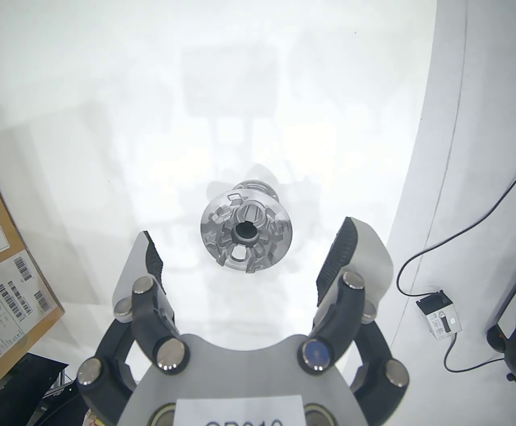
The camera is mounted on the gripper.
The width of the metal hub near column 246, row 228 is 0.052m.
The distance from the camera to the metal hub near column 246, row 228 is 0.122m.
